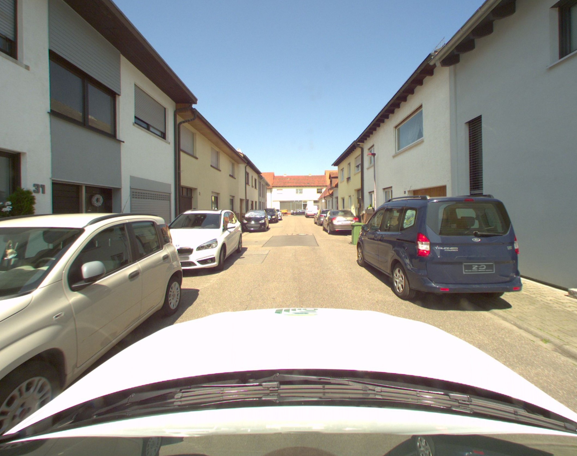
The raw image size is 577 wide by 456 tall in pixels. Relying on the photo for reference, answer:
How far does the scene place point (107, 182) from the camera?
269 inches

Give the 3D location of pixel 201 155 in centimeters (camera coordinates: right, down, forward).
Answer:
(-459, -385, 1393)

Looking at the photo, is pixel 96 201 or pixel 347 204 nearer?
pixel 96 201

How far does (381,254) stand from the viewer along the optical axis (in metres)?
5.37

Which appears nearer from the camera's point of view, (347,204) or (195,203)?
(195,203)

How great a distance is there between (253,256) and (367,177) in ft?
37.3

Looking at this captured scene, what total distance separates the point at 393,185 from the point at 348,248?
4.85 metres

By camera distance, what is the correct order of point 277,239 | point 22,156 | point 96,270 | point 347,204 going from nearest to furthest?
point 96,270 < point 22,156 < point 277,239 < point 347,204

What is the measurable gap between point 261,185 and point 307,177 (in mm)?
24589

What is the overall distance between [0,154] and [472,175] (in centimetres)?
1034

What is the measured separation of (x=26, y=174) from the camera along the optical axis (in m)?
4.85

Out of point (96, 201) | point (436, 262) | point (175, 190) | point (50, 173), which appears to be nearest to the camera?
point (436, 262)

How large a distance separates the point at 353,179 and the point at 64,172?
18811mm

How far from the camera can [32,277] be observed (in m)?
2.13

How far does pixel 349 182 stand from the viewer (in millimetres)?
22655

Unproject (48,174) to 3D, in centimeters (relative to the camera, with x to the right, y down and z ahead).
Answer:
(-468, -104, 520)

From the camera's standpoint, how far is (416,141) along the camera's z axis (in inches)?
402

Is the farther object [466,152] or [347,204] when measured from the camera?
[347,204]

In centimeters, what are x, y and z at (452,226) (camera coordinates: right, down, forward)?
(253, -3, 402)

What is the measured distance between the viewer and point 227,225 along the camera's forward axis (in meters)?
7.64

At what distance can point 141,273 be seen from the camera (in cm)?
317

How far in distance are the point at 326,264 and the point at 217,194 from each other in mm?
12168

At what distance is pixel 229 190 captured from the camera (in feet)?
66.1
